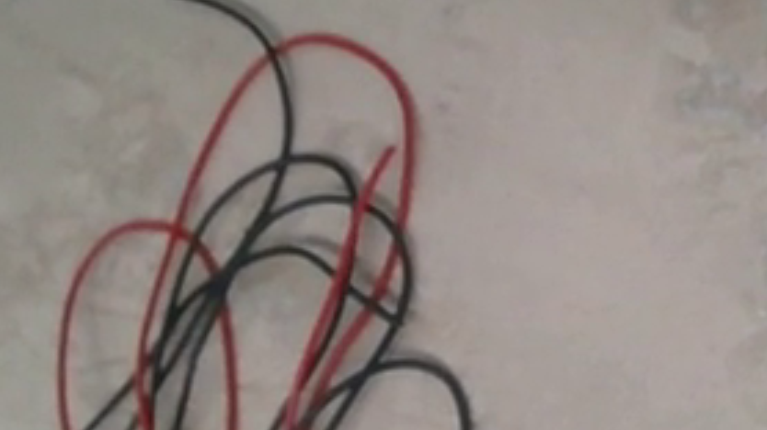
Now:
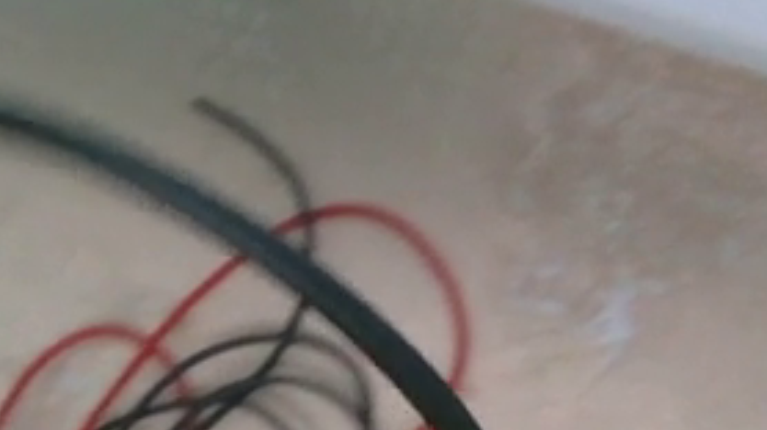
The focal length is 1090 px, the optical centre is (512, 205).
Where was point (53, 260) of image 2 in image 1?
[272, 102]
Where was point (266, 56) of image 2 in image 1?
out of view
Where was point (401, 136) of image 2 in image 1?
out of view
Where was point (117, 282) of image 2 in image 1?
[325, 118]
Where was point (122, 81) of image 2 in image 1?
out of view
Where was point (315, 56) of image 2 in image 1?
out of view
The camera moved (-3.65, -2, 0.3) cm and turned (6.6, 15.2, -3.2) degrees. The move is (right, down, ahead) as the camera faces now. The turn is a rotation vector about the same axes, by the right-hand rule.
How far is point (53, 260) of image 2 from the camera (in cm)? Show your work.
Match in image 1: (272, 102)
Lens distortion: small
Corrected for the turn = (272, 102) rotated by (-6.6, -15.2, 3.2) degrees = (-53, 201)
Shift in x = -53 - 53 = -106 px
Pixels from centre = -53 - 512 = -565 px
Depth = (focal length * move right - pixels from centre * move ahead) / shift = (1090 * (-3.65) - (-565) * 0.3) / (-106) = (-3978.5 - (-169.5)) / (-106) = -3809 / (-106) = 35.9 cm
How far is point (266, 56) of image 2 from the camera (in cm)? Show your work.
Match in image 1: out of view, so can't triangulate
Depth by eye: about 38.2 cm
